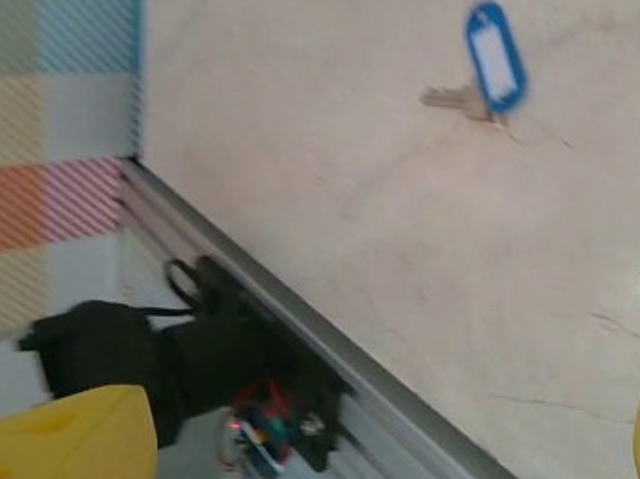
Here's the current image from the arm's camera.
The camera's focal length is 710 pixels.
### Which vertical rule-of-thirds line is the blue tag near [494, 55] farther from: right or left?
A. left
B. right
A. left

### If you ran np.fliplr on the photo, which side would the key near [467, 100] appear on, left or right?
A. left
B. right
A. left

